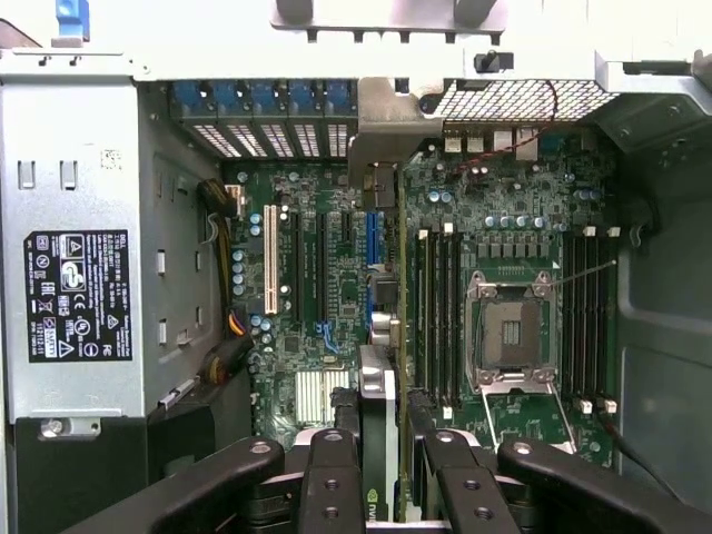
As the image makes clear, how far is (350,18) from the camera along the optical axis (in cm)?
37.0

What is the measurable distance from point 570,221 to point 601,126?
0.081 m

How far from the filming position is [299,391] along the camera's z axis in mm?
356

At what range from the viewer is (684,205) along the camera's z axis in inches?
11.80

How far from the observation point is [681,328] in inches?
11.93

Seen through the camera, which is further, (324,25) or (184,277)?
(324,25)

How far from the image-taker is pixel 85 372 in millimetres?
214

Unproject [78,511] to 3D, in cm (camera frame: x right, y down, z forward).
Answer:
(-13.8, 11.9, 21.6)

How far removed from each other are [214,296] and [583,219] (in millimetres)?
307

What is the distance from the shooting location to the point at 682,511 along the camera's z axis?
7.9cm

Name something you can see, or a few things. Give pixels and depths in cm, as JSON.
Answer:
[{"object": "empty CPU socket", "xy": [510, 329], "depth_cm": 36.4}, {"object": "gpu", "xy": [378, 384], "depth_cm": 13.8}, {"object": "green motherboard", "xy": [310, 334], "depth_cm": 36.0}]

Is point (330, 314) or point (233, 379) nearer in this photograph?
point (233, 379)

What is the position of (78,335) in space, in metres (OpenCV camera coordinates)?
(-0.136, 0.031, 0.213)

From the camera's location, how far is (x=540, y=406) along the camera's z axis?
36.8 cm

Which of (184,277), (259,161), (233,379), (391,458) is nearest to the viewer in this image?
(391,458)

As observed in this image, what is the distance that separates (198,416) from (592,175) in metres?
0.350

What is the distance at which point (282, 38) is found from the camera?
373 mm

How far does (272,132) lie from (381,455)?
0.714 ft
